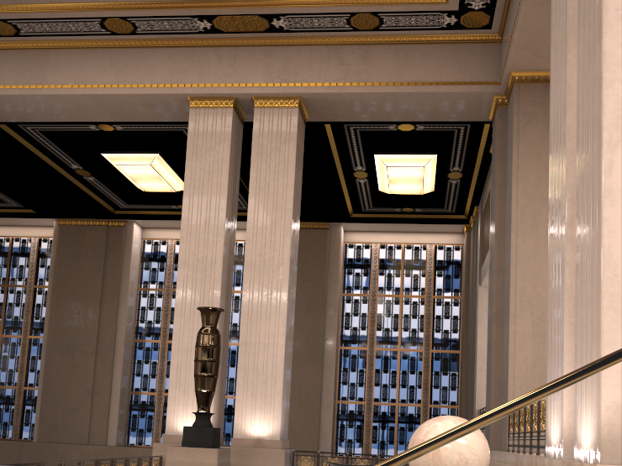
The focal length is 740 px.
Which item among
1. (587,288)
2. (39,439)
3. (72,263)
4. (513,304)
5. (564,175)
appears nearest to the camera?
(587,288)

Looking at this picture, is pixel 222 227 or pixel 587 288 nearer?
pixel 587 288

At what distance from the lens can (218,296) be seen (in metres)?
11.2

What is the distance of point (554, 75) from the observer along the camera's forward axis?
622 centimetres

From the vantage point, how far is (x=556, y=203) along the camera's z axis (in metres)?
5.78

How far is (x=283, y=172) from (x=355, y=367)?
7715 millimetres

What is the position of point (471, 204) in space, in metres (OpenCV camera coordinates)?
(3.54, -0.61, 16.47)

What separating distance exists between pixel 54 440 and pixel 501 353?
1211 centimetres

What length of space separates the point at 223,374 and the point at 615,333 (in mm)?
8032

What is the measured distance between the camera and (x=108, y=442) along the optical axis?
57.9 feet

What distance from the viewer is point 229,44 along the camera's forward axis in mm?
12111

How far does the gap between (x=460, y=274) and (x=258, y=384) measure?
28.8 ft

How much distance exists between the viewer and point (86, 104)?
12598 millimetres

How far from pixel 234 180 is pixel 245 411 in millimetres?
3704

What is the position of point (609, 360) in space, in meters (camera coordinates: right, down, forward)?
(1.42, 0.60, 3.43)

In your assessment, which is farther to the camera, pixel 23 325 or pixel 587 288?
pixel 23 325

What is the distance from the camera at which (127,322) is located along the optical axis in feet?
60.7

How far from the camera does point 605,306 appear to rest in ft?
13.6

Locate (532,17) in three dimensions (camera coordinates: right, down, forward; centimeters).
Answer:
(269, -259, 943)

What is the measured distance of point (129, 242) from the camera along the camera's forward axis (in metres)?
19.0

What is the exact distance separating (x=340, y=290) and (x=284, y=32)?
7962 mm

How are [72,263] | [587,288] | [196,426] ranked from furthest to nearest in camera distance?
1. [72,263]
2. [196,426]
3. [587,288]

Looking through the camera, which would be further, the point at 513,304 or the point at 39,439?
the point at 39,439
